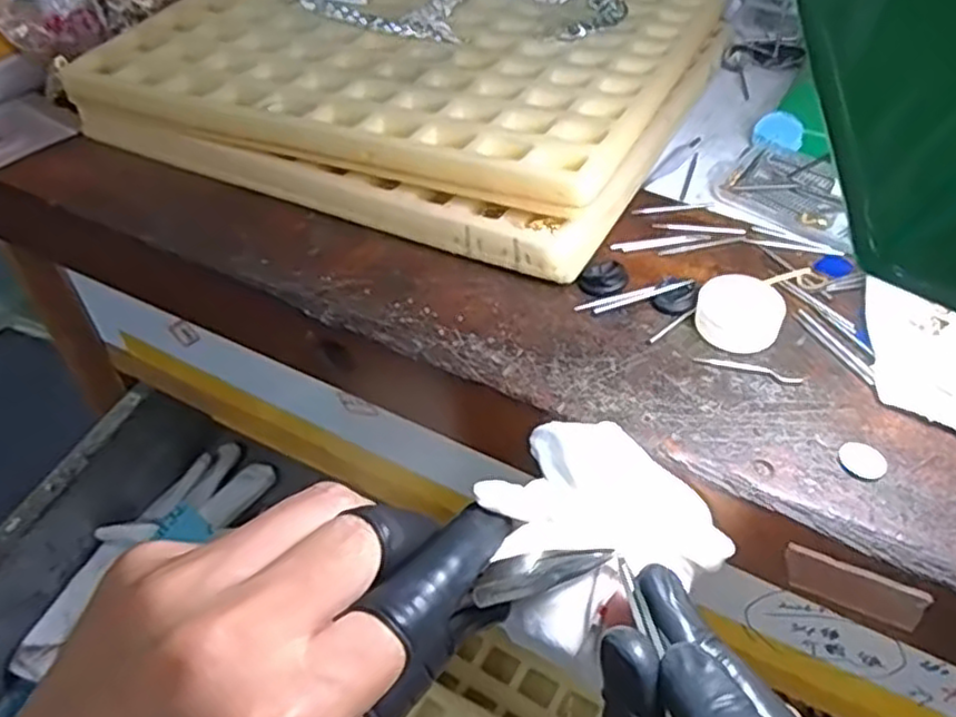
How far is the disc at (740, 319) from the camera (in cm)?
29.6
